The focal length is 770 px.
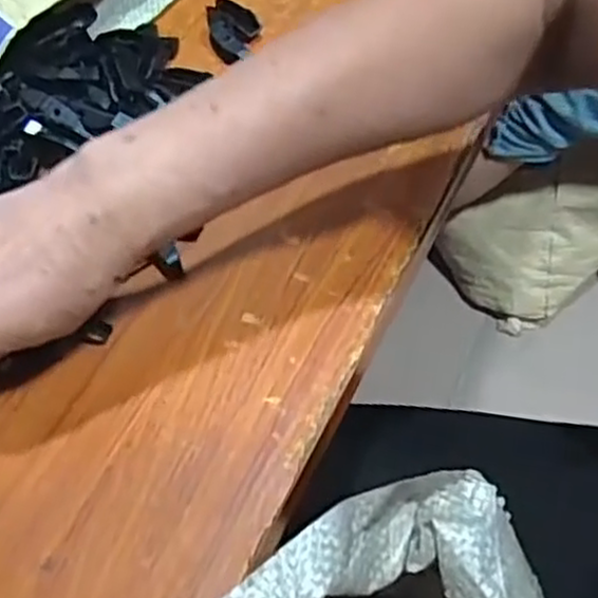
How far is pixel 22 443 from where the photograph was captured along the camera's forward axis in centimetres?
40.0

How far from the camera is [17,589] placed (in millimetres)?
366

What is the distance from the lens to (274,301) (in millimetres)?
432

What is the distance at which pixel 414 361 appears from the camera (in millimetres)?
1050

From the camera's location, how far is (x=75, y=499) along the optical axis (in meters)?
0.386

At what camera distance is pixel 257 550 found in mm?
369

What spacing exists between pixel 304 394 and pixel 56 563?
0.144 metres

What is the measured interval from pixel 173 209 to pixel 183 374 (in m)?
0.116

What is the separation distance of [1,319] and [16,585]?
13.0cm

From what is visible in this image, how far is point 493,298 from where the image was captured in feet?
3.406

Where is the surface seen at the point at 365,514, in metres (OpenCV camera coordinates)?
(0.027, 0.089, 0.338)

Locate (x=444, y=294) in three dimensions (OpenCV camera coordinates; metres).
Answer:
(0.192, -0.010, 1.053)

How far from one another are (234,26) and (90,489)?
32.3 cm

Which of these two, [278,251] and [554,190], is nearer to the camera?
[278,251]

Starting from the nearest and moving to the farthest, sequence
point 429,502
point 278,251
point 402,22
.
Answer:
point 402,22
point 429,502
point 278,251

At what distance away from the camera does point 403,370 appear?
1.047 m

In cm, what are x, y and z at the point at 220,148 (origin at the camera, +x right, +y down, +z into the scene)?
(-3.4, -6.5, 32.3)

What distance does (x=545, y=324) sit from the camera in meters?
1.045

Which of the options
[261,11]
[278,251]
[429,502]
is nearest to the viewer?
[429,502]

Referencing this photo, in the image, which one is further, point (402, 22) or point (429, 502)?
point (429, 502)

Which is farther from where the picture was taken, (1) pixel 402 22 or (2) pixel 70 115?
(2) pixel 70 115

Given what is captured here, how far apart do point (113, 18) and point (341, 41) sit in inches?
11.85

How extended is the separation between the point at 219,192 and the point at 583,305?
0.832m
